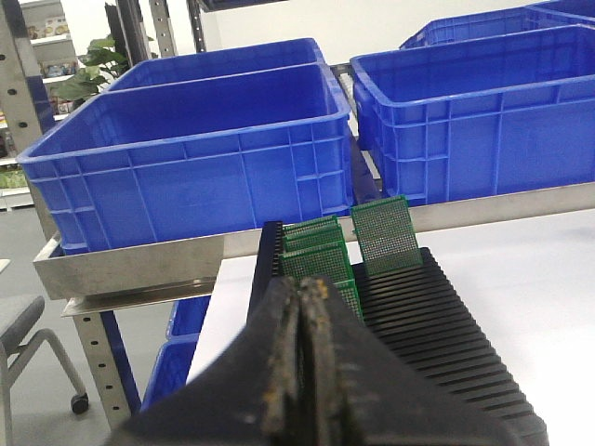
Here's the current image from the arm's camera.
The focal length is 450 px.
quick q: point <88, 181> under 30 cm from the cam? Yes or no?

No.

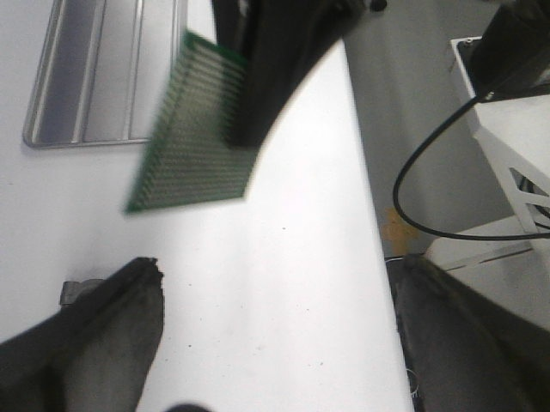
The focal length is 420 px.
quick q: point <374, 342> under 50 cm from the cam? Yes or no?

Yes.

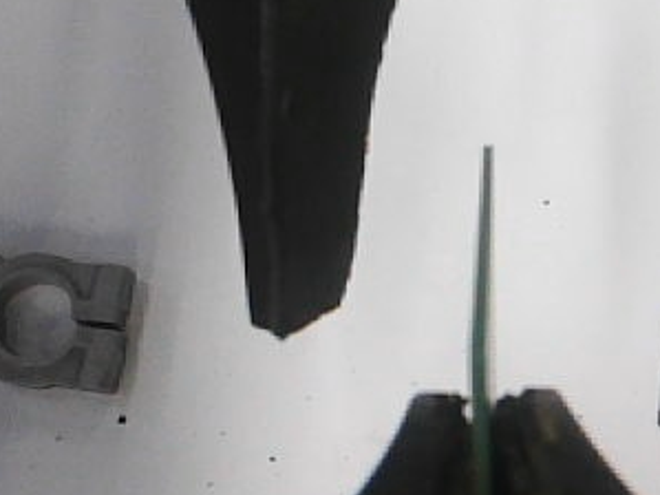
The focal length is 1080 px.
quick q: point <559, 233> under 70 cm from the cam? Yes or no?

Yes.

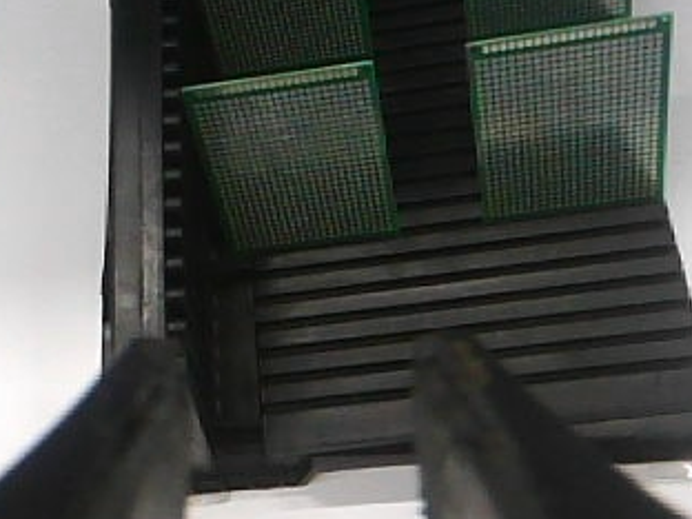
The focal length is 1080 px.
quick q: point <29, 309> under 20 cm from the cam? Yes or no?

No.

